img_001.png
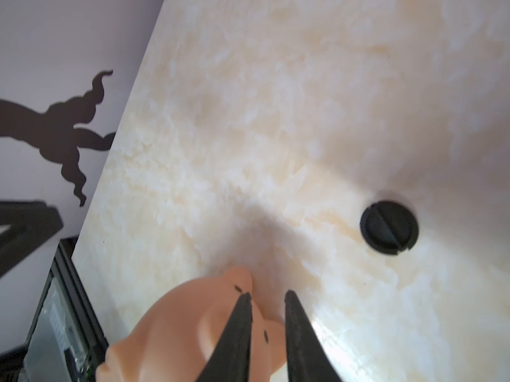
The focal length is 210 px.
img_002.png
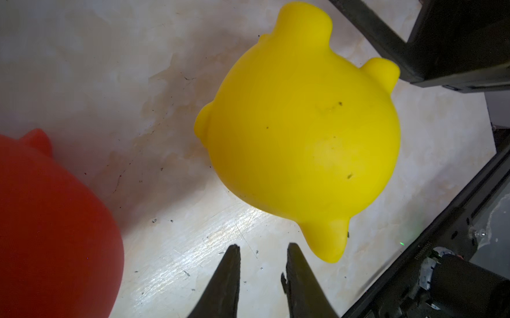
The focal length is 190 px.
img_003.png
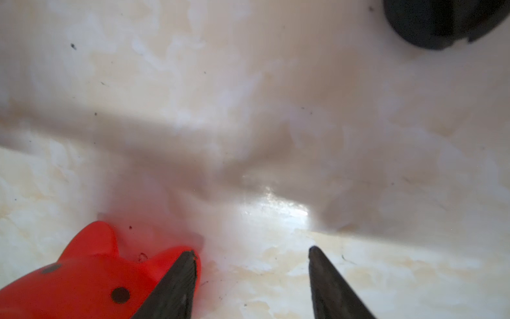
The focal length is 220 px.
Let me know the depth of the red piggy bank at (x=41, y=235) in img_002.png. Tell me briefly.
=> Roughly 7.1 cm.
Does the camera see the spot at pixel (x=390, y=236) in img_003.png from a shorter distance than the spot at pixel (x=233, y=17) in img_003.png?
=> no
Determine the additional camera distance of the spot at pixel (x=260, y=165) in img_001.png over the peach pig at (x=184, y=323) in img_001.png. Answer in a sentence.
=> That's about 7.2 cm.
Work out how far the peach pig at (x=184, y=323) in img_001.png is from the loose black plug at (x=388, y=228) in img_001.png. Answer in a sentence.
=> That's roughly 14.6 cm.
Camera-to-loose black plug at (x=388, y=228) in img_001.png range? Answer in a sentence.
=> The loose black plug at (x=388, y=228) in img_001.png sits about 14.5 cm away.
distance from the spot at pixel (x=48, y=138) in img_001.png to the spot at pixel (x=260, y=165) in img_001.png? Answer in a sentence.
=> It's about 36.3 cm.
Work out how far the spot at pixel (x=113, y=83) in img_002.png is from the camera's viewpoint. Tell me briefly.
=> Depth: 13.5 cm.
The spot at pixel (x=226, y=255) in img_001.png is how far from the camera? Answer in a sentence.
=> The camera is 22.7 cm from the spot at pixel (x=226, y=255) in img_001.png.
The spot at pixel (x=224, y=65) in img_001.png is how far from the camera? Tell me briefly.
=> Approximately 24.0 cm.
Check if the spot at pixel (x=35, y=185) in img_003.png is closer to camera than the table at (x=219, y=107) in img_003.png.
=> no
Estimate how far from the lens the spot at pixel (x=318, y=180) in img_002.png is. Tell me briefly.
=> 8.5 cm from the camera.
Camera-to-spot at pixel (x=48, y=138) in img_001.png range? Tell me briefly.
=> Somewhere near 35.3 cm.
